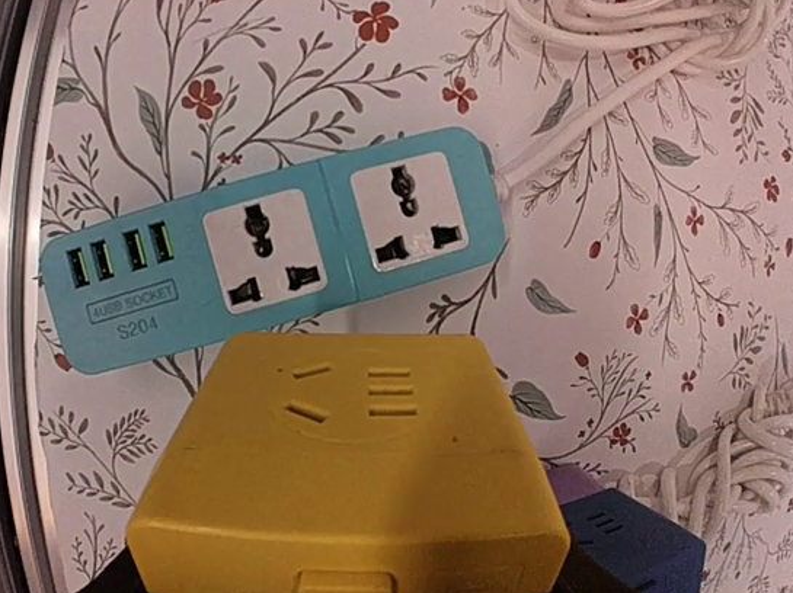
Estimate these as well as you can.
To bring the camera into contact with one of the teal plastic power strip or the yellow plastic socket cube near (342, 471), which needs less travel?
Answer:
the yellow plastic socket cube
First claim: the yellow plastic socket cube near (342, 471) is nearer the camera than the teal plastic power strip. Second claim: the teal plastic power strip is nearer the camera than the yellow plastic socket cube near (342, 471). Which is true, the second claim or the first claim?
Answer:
the first claim
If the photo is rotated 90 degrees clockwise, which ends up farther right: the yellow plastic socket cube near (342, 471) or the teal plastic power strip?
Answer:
the teal plastic power strip
